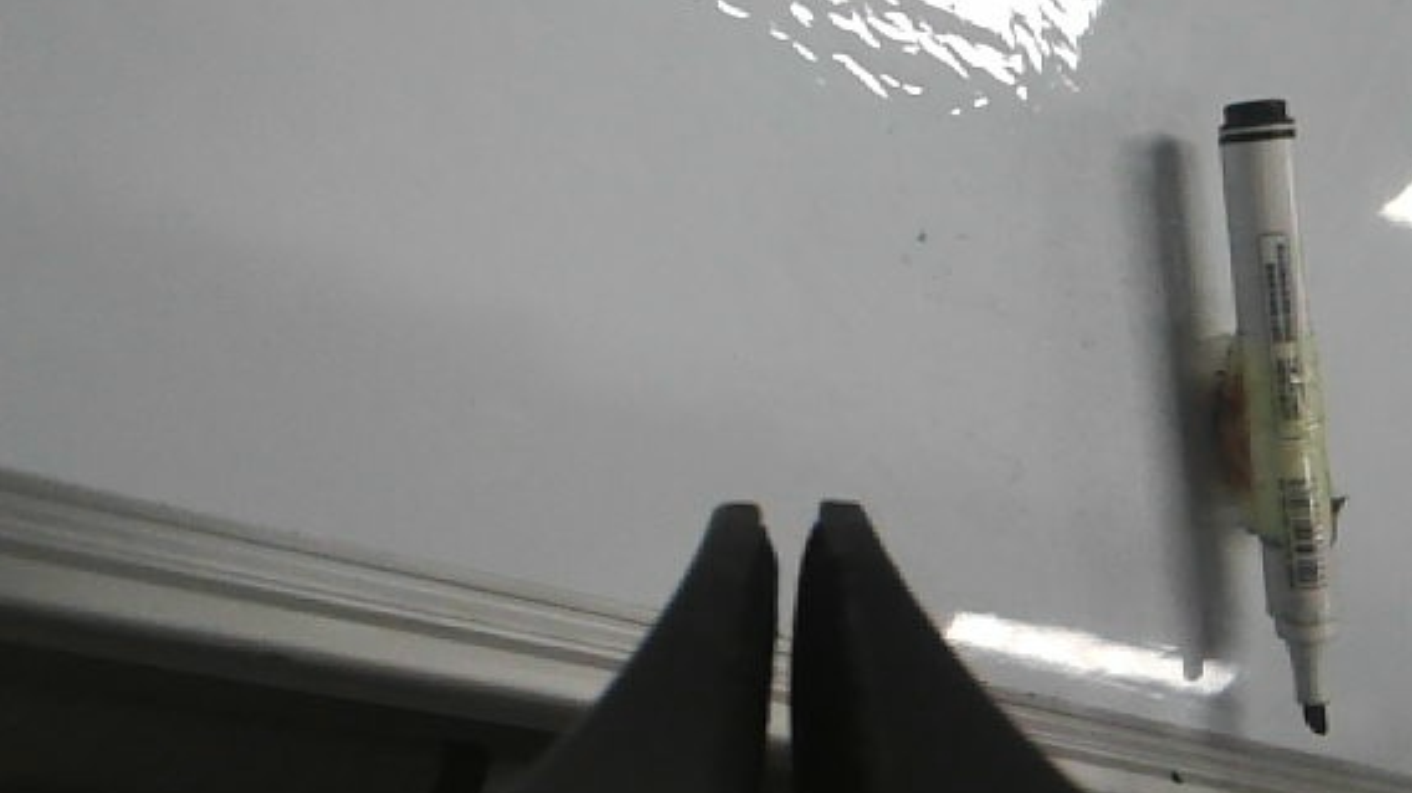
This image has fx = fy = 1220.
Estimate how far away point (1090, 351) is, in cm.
26.8
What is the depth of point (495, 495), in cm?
21.1
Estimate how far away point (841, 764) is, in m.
0.078
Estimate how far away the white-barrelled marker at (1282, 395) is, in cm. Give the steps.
Real size ~ 14.1 cm
Endpoints: (1260, 100), (1308, 725)
Size in the image = sqrt((1308 - 1260)**2 + (725 - 100)**2) = 627 px
Depth = focal length * real size / size in the image = 1220 * 14.1 / 627 = 27.4 cm
